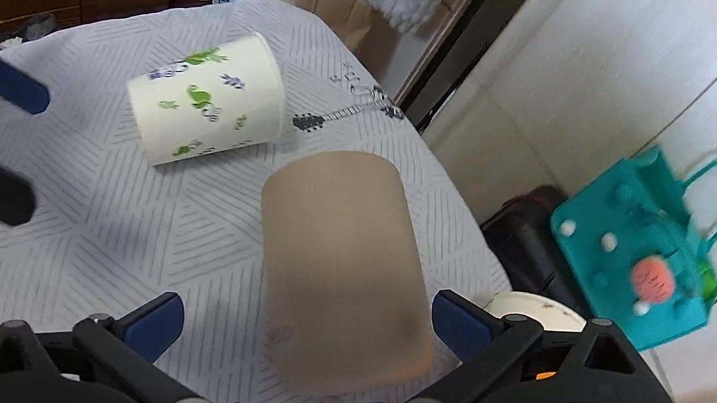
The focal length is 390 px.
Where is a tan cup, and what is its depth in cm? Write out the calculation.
Location: (339, 261)
Endpoints: (328, 151), (355, 392)
Size in the image = √((355 - 328)² + (392 - 151)²) = 243 px
Real size ≈ 10.4 cm
Distance from the camera = focal length · real size / size in the image = 390 · 10.4 / 243 = 16.7 cm
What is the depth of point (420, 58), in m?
0.977
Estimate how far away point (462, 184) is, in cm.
88.2
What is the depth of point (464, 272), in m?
0.263
